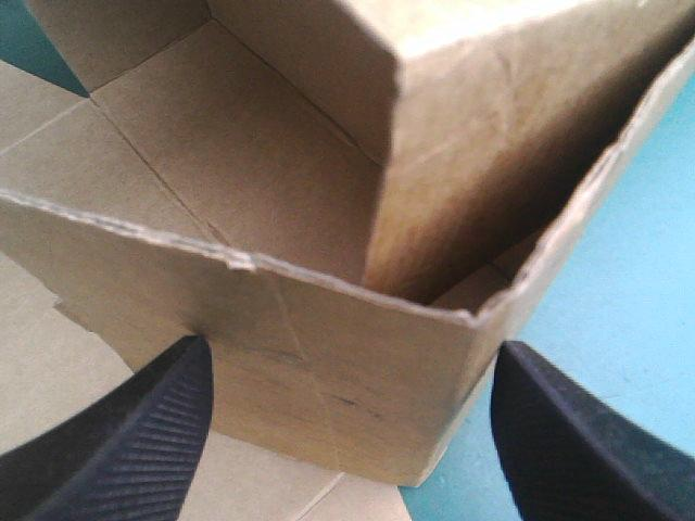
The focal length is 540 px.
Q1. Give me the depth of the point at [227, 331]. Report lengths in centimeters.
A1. ~11.9 cm

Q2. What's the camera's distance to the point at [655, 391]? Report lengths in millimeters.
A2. ~237 mm

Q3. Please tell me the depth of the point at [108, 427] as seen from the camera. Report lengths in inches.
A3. ~3.2 in

